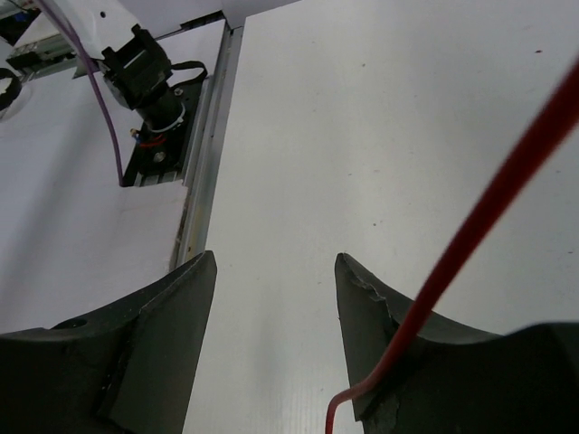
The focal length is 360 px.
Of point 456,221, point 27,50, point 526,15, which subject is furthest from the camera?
point 27,50

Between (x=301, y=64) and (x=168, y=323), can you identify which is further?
(x=301, y=64)

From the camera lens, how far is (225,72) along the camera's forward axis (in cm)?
62.0

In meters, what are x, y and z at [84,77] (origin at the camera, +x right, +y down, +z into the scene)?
(-0.458, -0.324, 0.782)

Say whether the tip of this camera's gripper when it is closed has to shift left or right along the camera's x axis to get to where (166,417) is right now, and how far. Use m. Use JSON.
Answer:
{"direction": "left", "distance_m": 0.026}

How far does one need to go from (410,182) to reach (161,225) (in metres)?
0.305

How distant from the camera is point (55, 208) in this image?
546 millimetres

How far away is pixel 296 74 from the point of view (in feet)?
1.783

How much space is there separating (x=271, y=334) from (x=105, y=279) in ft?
0.763

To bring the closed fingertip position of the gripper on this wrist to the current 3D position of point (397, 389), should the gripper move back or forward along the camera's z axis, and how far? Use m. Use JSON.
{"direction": "back", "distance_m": 0.078}

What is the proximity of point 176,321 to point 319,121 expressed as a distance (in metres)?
0.412

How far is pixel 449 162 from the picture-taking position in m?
0.375

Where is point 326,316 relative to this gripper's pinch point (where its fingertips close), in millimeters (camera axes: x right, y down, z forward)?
(40, 70, 175)

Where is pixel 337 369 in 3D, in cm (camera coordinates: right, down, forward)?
(4.0, 12.4, 29.7)

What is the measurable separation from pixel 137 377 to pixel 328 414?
0.240 m

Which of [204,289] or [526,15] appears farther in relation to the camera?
[526,15]

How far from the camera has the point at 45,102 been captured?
0.776 metres

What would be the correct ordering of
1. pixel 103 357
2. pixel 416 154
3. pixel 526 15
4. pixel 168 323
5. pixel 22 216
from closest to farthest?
pixel 103 357
pixel 168 323
pixel 416 154
pixel 526 15
pixel 22 216

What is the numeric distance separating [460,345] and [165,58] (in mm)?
520

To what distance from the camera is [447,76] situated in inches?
17.52

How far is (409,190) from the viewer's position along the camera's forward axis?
0.371 metres

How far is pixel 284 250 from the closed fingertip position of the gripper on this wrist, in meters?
0.229

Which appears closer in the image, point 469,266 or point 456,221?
point 469,266

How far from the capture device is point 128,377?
0.224ft

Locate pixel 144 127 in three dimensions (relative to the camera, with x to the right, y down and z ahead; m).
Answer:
(-0.234, -0.153, 0.566)

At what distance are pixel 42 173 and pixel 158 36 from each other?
381 millimetres

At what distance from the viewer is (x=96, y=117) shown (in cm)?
66.2
